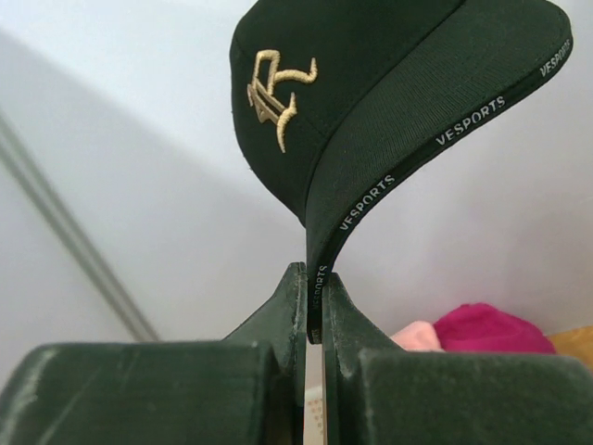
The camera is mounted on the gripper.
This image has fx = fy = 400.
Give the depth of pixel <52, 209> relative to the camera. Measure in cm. 65.8 cm
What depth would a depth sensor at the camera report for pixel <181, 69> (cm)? 56.6 cm
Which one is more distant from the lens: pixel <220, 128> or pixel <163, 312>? pixel <163, 312>
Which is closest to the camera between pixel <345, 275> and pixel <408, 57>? pixel <408, 57>
